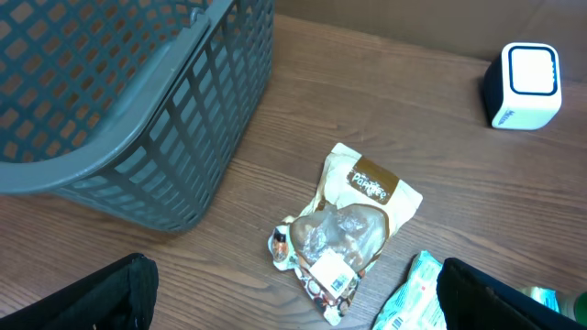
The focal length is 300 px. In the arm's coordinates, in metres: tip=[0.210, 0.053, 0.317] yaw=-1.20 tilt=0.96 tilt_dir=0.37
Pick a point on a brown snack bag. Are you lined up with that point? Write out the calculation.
Brown snack bag: at (326, 243)
Spot straight below the gripper: (290, 315)
Error right in the picture ≈ 0.046 m
Error up in the picture ≈ 0.084 m
Picture right, in the arm's axes = (cos(yaw), sin(yaw)) = (cos(-1.20), sin(-1.20)) = (0.362, -0.932)
Picture up, in the arm's axes = (-sin(yaw), cos(yaw)) = (0.932, 0.362)
Move = error right × picture right + error up × picture up = 0.046 × (0.362, -0.932) + 0.084 × (0.932, 0.362) = (0.095, -0.012) m
New position = tip + move = (0.210, 0.053) + (0.095, -0.012) = (0.305, 0.041) m
Distance to move = √(0.095² + (-0.012)²) = 0.096 m
Lined up (within 0.02 m)? 0.096 ≥ 0.02, so no
